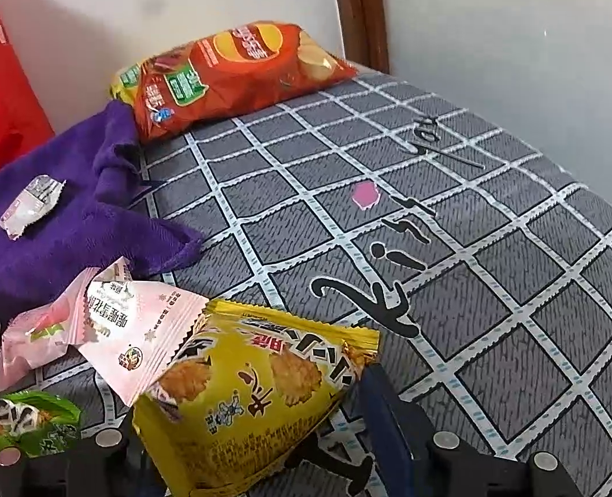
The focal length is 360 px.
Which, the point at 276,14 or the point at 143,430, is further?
the point at 276,14

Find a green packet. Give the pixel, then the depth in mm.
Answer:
[4,434], 80 mm

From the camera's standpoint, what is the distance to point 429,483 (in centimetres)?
6.1

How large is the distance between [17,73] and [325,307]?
17.78 inches

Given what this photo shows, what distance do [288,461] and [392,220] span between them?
119 millimetres

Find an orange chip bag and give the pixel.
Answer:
[236,71]

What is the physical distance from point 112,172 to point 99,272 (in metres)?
0.072

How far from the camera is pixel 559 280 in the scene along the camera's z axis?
0.132 metres

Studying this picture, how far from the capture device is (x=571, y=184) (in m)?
0.177

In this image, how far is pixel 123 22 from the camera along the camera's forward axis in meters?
0.353

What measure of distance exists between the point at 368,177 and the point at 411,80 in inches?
14.63

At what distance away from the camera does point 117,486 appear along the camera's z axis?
54 mm

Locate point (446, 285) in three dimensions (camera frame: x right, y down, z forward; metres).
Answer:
(0.059, 0.015, 0.139)

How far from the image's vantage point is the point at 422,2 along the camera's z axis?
0.368 meters

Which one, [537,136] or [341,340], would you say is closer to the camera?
[341,340]

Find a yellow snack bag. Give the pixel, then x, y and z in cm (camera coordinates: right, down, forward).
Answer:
(247,395), at (-1.4, 3.5, 7.9)

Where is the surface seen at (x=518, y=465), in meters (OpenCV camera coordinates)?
(0.052, 0.050, 0.062)

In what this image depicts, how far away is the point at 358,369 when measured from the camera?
10.5 cm

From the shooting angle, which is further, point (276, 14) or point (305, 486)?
point (276, 14)

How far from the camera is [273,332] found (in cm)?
9.6
